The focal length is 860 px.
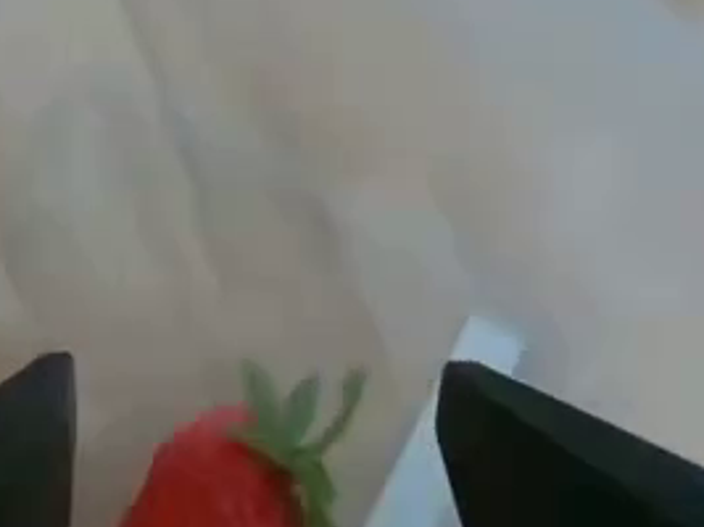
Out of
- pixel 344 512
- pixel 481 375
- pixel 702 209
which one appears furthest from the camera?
pixel 702 209

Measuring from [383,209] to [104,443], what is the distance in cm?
7.4

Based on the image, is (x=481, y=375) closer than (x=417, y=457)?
Yes

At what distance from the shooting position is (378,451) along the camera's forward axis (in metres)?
0.174

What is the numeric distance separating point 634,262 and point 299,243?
6.9cm

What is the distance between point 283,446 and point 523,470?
0.083 metres

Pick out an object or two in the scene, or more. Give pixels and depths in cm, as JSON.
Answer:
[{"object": "red strawberry", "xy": [228, 507], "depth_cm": 15.9}]

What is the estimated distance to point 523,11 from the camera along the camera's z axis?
197 millimetres

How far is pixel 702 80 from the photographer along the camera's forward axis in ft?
0.663

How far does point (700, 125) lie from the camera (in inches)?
7.88

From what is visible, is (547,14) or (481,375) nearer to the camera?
(481,375)

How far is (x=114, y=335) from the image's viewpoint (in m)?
0.167

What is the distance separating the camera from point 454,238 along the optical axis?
0.185m

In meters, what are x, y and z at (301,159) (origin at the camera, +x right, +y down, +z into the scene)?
(-0.011, -0.022, 0.181)

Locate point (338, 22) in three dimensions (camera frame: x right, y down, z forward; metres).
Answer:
(-0.004, -0.052, 0.188)

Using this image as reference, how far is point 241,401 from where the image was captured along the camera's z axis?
17.0cm

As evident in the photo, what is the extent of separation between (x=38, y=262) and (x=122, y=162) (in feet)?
0.090

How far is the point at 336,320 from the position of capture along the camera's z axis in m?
0.177
